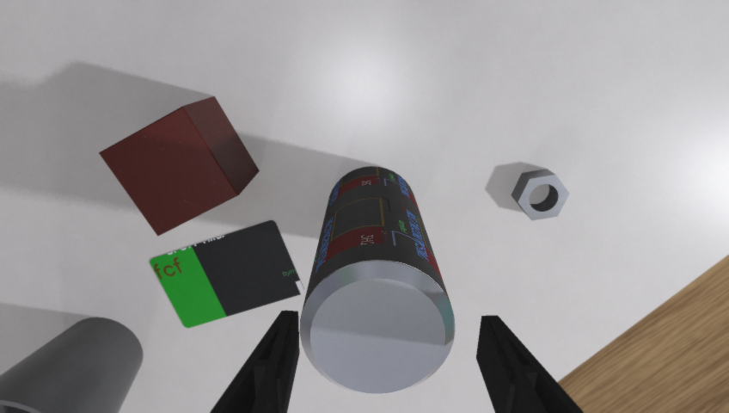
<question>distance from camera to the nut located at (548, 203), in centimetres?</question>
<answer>27.0 cm</answer>
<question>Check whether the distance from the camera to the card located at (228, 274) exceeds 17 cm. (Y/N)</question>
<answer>Y</answer>
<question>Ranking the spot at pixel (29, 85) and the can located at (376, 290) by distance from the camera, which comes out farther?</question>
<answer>the spot at pixel (29, 85)</answer>
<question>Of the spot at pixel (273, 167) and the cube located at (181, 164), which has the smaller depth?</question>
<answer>the cube located at (181, 164)</answer>
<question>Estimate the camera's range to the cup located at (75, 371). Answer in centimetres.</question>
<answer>25.1 cm</answer>
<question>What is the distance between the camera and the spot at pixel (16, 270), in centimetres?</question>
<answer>29.3 cm</answer>
